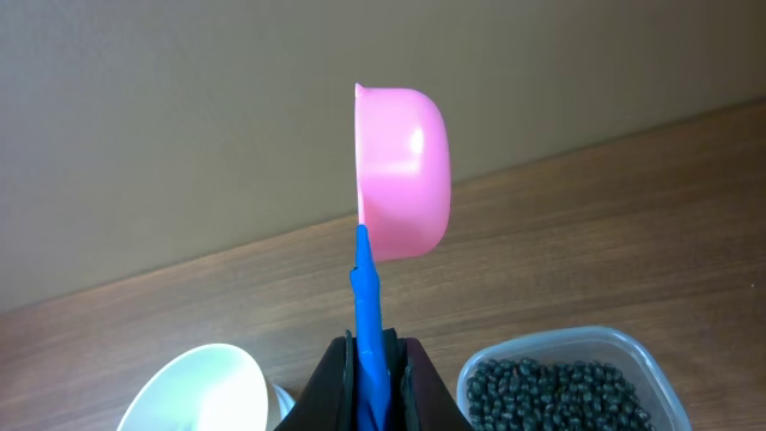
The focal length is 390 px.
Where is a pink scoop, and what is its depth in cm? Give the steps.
Pixel: (402, 150)
Edges: (399, 89), (407, 257)
Size in the image = sqrt((407 - 399)^2 + (257 - 89)^2) = 168 px
Actual size: about 6.0 cm
Depth = focal length * actual size / size in the image = 390 * 6.0 / 168 = 13.9 cm
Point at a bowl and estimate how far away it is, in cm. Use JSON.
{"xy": [589, 343], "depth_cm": 33.7}
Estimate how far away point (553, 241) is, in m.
0.483
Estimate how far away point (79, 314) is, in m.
0.679
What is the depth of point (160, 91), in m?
0.466
